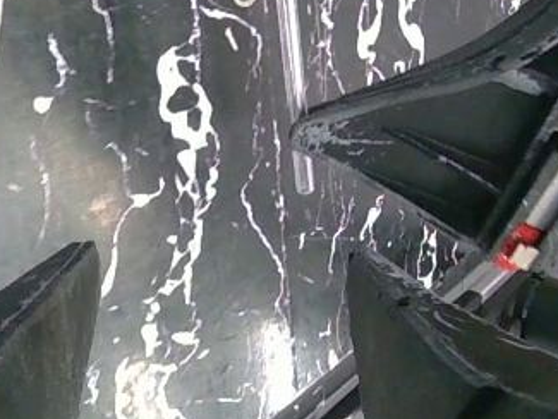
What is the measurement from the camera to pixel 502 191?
234mm

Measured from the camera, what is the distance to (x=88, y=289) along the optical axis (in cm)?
14.1

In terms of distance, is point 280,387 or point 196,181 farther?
point 280,387

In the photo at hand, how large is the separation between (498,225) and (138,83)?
138mm

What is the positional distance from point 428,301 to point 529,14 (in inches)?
6.00

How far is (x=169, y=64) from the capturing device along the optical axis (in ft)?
0.83

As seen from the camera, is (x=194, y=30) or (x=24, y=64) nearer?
(x=24, y=64)

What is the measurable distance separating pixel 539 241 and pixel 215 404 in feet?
0.56

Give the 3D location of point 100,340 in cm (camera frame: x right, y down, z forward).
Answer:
(-7.0, 5.1, 26.0)

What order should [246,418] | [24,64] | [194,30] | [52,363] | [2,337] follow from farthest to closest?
[246,418]
[194,30]
[24,64]
[52,363]
[2,337]

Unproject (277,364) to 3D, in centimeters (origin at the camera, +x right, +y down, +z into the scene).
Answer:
(-0.2, 8.0, 35.3)

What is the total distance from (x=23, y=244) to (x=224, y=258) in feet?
0.33

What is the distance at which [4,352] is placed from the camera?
0.09 meters

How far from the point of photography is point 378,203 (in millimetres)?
392

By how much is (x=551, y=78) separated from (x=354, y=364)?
0.24m

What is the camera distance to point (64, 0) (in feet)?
0.71

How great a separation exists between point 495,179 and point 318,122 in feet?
0.21

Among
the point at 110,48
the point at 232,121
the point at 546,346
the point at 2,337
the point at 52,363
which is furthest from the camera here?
the point at 546,346

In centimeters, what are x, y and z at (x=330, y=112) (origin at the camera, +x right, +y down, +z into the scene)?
(1.8, -3.6, 24.6)

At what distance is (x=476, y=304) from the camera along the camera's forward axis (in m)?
0.53

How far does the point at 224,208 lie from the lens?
0.30 meters

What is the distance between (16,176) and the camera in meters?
0.22

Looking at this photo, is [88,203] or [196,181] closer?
[88,203]
